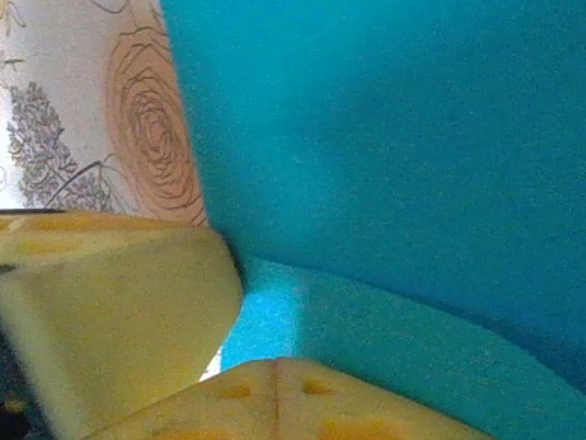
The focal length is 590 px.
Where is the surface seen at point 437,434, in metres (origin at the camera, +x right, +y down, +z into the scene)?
(0.016, 0.024, 0.070)

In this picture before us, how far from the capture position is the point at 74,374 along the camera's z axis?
0.244 ft

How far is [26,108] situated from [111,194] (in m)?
0.046

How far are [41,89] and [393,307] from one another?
0.359 ft

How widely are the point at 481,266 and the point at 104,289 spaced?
1.87 inches

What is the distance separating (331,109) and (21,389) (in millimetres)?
51

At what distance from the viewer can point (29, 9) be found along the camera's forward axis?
0.441 feet

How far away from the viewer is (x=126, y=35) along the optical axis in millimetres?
107

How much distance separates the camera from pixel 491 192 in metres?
0.063

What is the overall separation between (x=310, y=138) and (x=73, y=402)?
0.148 feet

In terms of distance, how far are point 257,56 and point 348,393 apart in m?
0.047

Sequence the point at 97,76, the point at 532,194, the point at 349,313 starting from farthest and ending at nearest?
the point at 97,76
the point at 349,313
the point at 532,194

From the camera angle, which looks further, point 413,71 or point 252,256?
point 252,256

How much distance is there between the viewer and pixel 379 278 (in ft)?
0.258

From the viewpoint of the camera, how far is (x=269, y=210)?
90 mm

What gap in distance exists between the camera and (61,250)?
83mm

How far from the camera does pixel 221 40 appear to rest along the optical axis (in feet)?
0.279

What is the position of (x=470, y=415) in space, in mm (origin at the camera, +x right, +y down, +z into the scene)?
(21, 23, 74)

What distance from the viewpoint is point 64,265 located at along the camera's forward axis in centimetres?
7.5

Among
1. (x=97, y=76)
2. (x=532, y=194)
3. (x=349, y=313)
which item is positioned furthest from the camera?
(x=97, y=76)

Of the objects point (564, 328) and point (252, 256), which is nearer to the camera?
point (564, 328)

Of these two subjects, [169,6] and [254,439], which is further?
[169,6]

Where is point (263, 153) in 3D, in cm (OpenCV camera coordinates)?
(-0.4, -1.0, 8.7)
